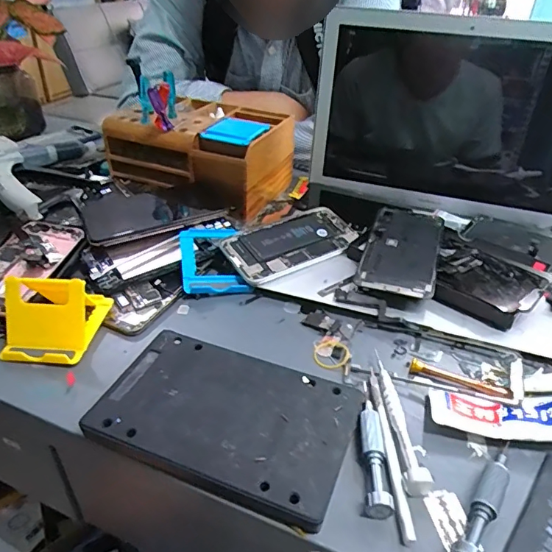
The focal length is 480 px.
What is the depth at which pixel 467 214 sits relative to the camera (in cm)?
58.2

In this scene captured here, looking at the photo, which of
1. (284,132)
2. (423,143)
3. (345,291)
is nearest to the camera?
(345,291)

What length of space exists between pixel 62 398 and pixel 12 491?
0.723m

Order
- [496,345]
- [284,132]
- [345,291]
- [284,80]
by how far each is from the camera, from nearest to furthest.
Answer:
[496,345], [345,291], [284,132], [284,80]

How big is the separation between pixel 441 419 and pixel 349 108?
1.060m

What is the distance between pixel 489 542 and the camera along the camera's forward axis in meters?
0.287

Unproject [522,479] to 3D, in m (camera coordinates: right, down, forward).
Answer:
(0.167, 0.137, 0.321)

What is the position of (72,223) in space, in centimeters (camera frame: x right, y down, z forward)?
(-23.8, -6.1, 55.5)

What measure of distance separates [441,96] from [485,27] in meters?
0.717

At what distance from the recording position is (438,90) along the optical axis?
115.2 centimetres

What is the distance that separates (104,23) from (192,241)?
2.070m

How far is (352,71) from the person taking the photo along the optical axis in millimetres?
1180

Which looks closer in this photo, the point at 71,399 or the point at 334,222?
the point at 71,399

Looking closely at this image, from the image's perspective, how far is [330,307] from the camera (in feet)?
1.492

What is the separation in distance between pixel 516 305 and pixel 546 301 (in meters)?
0.065

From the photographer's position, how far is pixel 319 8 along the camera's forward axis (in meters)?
0.757

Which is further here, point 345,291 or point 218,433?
point 345,291

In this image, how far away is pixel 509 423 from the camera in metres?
0.344

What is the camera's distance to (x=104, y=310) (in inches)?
17.33

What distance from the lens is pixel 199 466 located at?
0.306m

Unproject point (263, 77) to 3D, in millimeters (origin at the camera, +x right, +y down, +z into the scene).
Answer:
(-20, -330, 792)

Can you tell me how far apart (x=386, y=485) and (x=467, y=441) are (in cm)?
8.0
